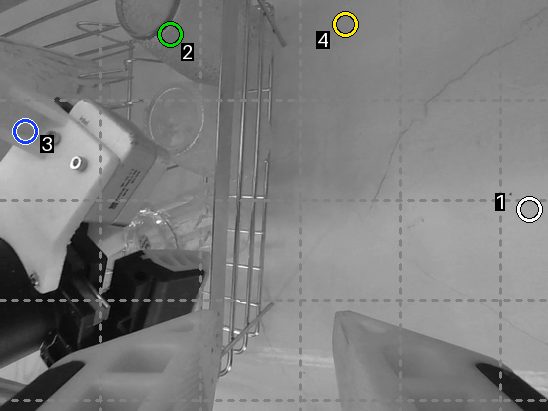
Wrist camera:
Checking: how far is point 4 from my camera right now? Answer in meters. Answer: About 0.271 m.
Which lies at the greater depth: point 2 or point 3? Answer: Point 2 is farther.
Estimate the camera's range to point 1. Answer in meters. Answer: Its depth is about 0.215 m.
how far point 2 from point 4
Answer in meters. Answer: Roughly 0.145 m.
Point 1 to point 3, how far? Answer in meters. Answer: Best guess: 0.277 m.
